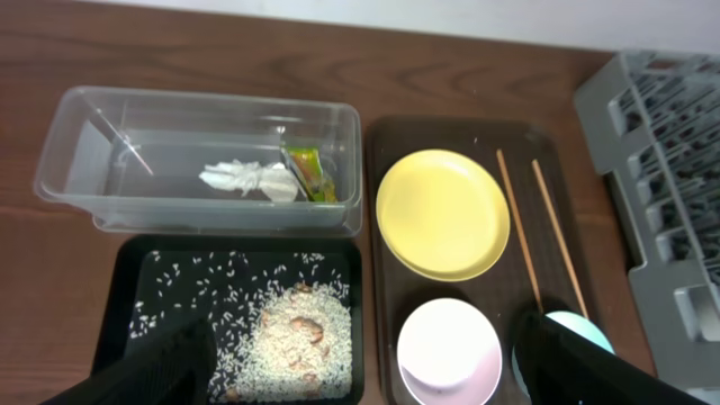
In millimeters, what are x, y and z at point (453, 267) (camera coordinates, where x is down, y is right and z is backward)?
(85, 120, -481)

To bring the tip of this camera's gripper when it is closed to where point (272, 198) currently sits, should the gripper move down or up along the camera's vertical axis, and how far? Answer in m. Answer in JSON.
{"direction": "up", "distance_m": 0.039}

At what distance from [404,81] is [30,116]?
0.520 m

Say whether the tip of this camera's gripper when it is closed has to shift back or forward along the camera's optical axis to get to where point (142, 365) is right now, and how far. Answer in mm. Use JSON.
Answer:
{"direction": "back", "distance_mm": 29}

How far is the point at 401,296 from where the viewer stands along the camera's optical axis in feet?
1.505

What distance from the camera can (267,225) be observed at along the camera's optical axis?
448 millimetres

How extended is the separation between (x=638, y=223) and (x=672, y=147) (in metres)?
0.193

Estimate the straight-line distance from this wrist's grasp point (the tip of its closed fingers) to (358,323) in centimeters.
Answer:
35.5

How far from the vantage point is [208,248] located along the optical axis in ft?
1.437

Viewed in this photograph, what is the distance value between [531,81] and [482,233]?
308mm

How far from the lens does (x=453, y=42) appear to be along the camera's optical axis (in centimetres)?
63.3

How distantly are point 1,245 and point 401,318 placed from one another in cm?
46.8

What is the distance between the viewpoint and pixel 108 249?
42.8 cm

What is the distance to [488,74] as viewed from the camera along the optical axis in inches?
24.37

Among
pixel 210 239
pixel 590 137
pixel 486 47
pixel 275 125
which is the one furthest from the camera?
pixel 486 47

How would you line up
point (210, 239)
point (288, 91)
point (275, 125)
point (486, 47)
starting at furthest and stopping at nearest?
point (486, 47) > point (288, 91) > point (275, 125) > point (210, 239)

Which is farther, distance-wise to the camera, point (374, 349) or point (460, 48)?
point (460, 48)

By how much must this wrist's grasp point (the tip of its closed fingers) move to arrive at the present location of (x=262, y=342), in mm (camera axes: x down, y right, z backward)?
(125, -113, -319)

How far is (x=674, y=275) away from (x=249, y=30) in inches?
27.15

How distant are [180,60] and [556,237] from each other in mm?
607

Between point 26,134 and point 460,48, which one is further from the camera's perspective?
point 460,48

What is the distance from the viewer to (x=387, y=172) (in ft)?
1.615

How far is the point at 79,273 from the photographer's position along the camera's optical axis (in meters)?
0.413

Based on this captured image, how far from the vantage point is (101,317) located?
1.314 ft

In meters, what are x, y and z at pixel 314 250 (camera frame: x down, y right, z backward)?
(0.059, -0.060, -0.458)

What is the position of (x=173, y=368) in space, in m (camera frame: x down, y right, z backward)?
(0.035, -0.040, -0.076)

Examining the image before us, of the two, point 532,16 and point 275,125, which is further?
point 532,16
